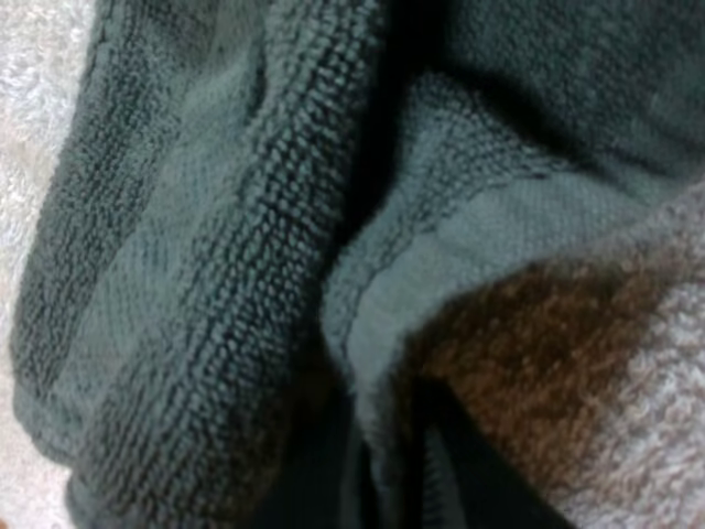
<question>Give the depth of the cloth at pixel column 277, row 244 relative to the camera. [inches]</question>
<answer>4.5 inches.</answer>
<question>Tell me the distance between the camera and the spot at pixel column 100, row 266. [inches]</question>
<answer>6.3 inches.</answer>
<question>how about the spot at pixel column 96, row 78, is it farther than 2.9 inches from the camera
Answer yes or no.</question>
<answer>Yes.</answer>
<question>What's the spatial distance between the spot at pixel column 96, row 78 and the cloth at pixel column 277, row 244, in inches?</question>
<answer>3.0 inches.</answer>
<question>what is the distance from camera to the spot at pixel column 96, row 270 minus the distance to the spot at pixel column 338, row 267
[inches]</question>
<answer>1.6 inches.</answer>
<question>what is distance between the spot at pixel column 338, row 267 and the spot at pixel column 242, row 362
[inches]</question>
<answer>0.9 inches.</answer>
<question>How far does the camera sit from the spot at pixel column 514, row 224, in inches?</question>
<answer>4.5 inches.</answer>
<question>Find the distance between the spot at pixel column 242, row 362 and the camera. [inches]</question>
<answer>4.5 inches.</answer>
